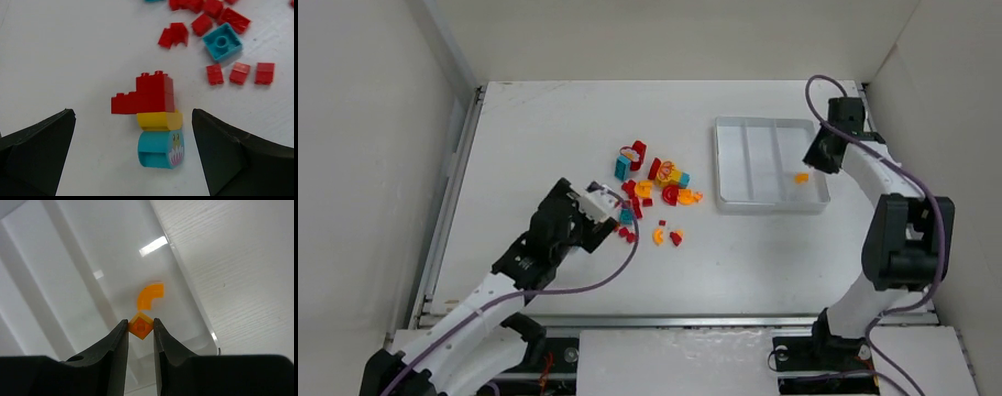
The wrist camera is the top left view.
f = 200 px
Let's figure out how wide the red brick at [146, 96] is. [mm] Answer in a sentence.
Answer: The estimated width of the red brick at [146, 96] is 40 mm.
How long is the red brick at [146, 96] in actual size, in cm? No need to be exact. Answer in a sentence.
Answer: The maximum extent of the red brick at [146, 96] is roughly 6 cm.
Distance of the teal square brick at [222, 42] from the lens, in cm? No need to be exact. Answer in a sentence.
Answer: In this image, the depth of the teal square brick at [222, 42] is roughly 22 cm.
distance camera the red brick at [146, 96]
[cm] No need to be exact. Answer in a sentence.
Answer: The distance from the camera to the red brick at [146, 96] is 21 cm.
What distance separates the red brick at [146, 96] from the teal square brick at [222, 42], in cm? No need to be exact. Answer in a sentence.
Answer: Measured point to point, the red brick at [146, 96] and the teal square brick at [222, 42] are 10 cm apart.
